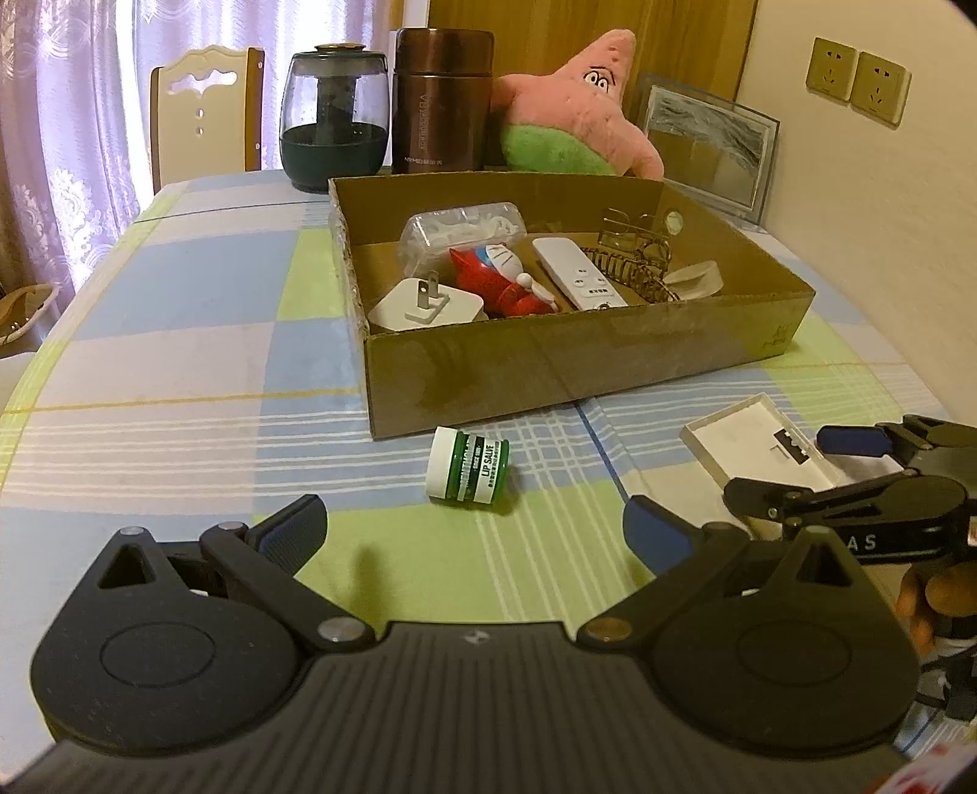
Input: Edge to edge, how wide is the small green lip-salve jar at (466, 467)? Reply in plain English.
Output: Side to side, the width of the small green lip-salve jar at (466, 467) is about 3.2 centimeters.
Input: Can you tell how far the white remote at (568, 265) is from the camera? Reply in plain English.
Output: The white remote at (568, 265) is at a depth of 33.4 centimeters.
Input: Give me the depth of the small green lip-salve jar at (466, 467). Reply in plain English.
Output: The range from the camera to the small green lip-salve jar at (466, 467) is 18.5 centimeters.
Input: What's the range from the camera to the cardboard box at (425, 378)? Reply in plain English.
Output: The cardboard box at (425, 378) has a depth from the camera of 20.1 centimeters.
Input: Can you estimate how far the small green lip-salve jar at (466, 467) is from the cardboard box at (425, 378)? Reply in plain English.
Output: Measured in 3D, the distance from the cardboard box at (425, 378) to the small green lip-salve jar at (466, 467) is 4.4 centimeters.
